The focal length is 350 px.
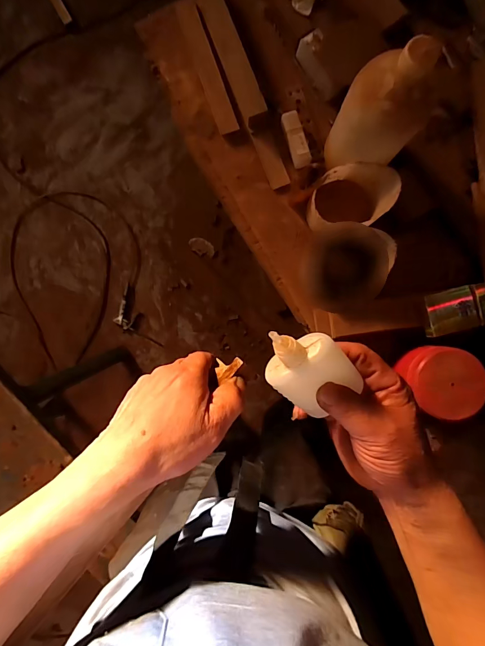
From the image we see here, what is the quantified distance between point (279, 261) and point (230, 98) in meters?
0.258

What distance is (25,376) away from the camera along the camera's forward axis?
1.220m

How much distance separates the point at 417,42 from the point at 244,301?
95.3 centimetres

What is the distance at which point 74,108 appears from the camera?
1.225 m

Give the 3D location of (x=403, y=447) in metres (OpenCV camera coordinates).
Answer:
(0.112, 0.086, 0.240)

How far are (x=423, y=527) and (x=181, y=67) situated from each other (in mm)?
653

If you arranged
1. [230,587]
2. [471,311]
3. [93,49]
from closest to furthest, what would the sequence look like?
[230,587] → [471,311] → [93,49]

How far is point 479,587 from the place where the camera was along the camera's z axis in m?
0.244

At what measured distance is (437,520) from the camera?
0.814 ft

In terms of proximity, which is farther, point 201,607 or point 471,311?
point 471,311

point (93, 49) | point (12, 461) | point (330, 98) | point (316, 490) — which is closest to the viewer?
point (330, 98)

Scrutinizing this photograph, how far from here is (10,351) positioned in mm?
1236

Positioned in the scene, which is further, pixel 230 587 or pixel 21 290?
pixel 21 290

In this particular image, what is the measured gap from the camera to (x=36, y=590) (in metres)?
0.251

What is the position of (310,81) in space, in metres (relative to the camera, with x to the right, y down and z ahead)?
(0.103, -0.369, 0.528)

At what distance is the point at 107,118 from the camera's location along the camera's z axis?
4.031 feet

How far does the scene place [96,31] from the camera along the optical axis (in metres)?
1.193

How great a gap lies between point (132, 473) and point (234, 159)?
0.470 m

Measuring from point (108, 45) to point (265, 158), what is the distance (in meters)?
1.081

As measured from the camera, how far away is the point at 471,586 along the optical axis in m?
0.245

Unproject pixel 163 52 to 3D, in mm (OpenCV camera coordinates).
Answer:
(-122, -417, 535)

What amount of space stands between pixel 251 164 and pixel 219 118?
86 millimetres

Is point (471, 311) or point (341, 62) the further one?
point (341, 62)
